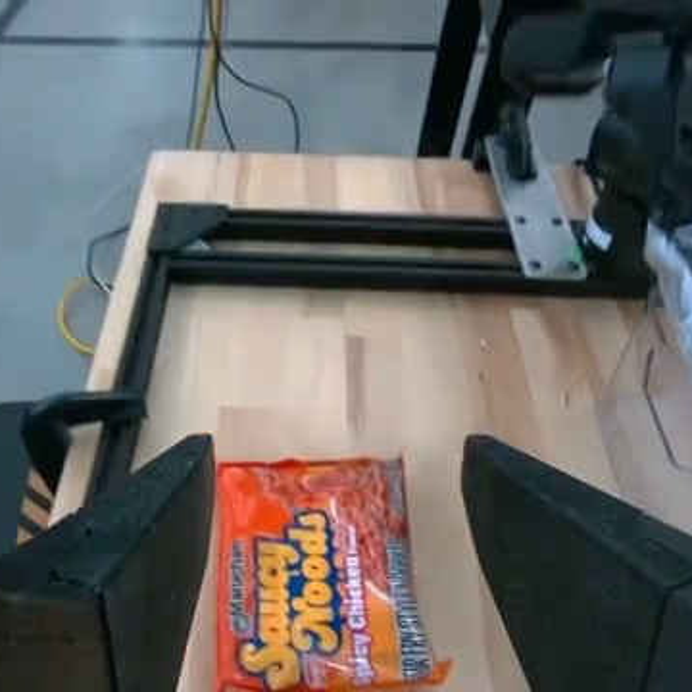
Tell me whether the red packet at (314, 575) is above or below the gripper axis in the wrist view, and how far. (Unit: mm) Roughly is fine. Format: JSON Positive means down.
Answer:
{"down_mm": 166}
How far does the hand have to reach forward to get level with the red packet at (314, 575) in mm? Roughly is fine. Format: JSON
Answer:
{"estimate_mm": 170}
